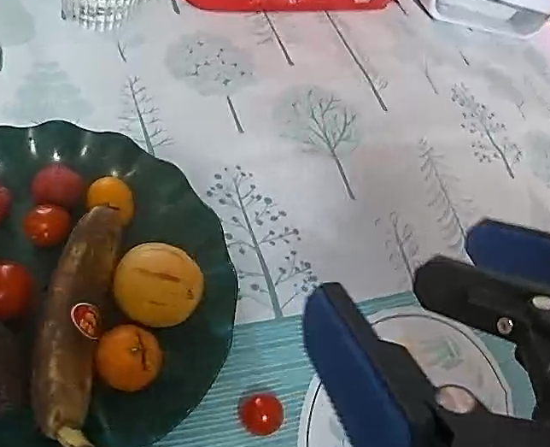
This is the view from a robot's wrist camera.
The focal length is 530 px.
viewer distance to point (143,122): 41.3 centimetres
the small tomato near (261,414) camera depth: 31.4 centimetres
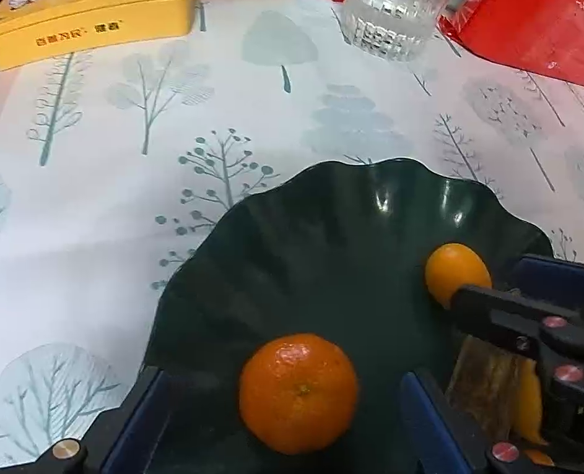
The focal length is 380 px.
viewer distance to the mandarin near (297,393): 12.3 centimetres
the dish near (345,228) camera depth: 18.6 centimetres
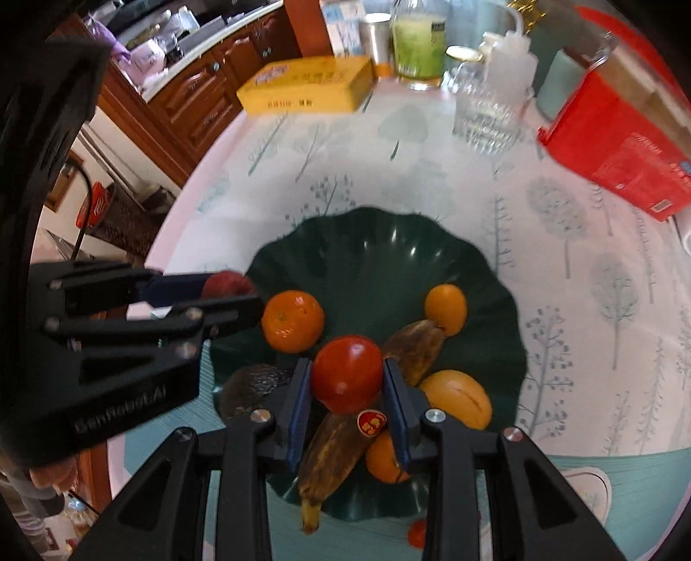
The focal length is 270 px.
viewer distance to point (528,401): 16.6 centimetres
the browned banana near (333,449) camera depth: 14.6 centimetres
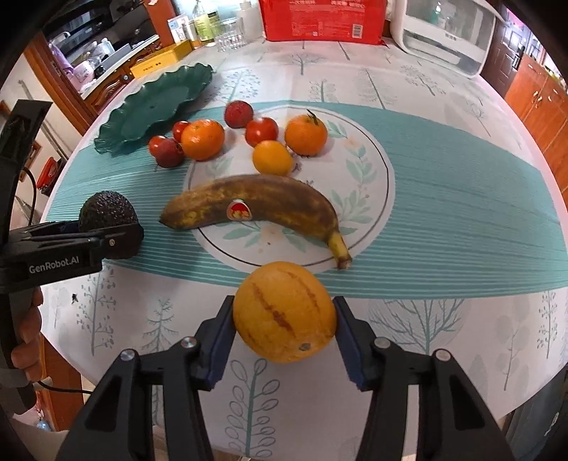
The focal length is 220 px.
viewer distance to the brown banana near (255,202): 14.6 centimetres
point (425,322) camera depth: 13.2 centimetres
